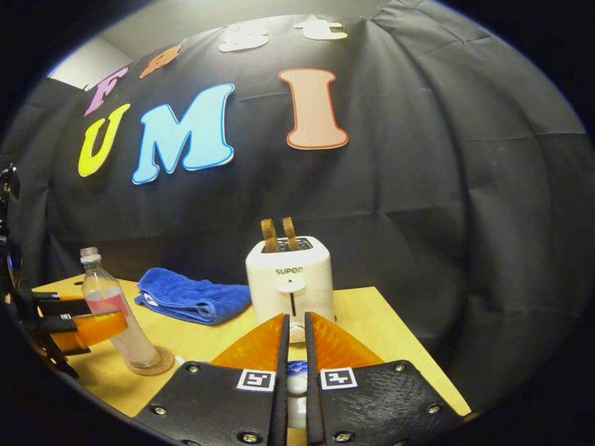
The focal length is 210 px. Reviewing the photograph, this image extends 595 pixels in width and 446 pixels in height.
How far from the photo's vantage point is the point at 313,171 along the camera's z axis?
0.497 metres

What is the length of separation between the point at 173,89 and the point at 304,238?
70.0cm

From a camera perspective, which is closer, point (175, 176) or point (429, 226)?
point (429, 226)

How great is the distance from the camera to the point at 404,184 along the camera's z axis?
1.472 ft

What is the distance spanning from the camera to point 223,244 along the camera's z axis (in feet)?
1.639

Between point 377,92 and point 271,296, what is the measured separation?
0.643 meters

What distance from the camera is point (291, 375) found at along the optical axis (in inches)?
2.99

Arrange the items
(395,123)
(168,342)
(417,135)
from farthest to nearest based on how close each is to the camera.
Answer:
(395,123) > (417,135) > (168,342)

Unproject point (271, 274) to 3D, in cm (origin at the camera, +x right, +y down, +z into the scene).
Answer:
(-3.3, 7.6, 26.3)

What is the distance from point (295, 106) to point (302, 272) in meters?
0.479

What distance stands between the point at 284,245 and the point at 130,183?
52.2 cm

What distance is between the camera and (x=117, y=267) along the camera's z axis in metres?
0.501

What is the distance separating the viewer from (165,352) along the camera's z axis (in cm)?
21.4

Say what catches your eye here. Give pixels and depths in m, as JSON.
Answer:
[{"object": "teapot lid", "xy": [295, 382], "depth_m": 0.070}]

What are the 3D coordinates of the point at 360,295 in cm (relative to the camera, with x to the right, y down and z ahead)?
(14.9, 19.3, 45.4)

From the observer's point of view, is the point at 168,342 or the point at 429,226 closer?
the point at 168,342

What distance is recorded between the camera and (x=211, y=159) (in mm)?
464

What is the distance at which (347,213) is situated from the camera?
0.503 meters
